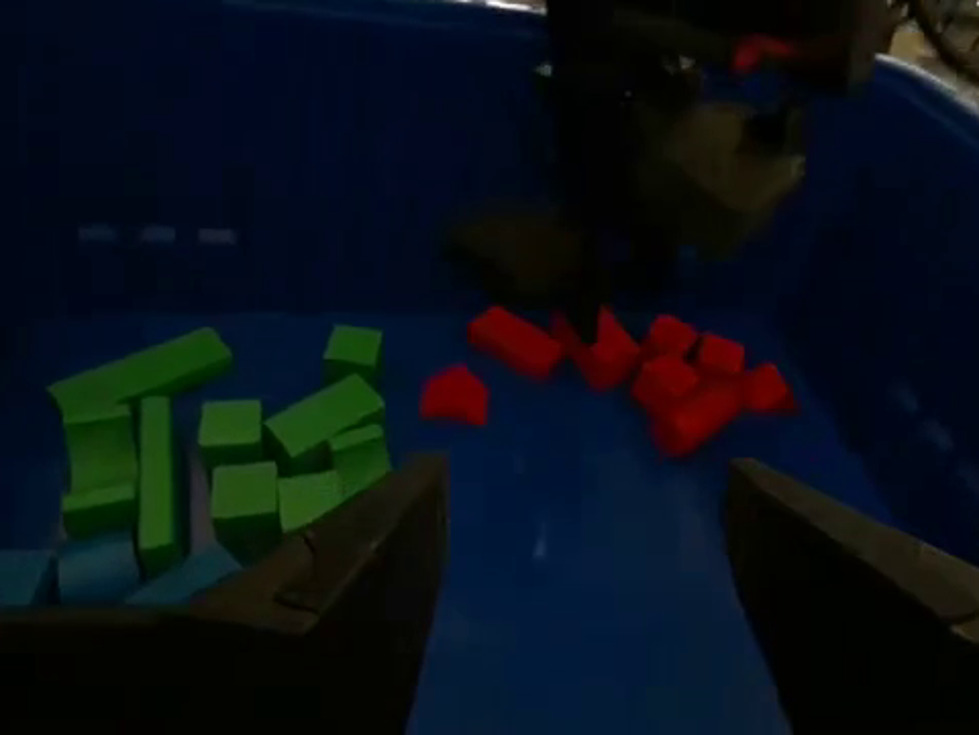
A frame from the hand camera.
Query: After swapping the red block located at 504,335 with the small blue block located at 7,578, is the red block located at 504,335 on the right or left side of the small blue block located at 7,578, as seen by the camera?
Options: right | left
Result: left
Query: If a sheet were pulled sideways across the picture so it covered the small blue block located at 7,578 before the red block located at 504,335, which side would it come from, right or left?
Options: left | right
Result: left
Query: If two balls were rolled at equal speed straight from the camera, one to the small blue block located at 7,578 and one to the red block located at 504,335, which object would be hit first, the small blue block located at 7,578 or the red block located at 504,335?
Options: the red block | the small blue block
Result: the small blue block
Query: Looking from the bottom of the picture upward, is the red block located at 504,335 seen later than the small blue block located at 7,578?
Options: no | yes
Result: yes
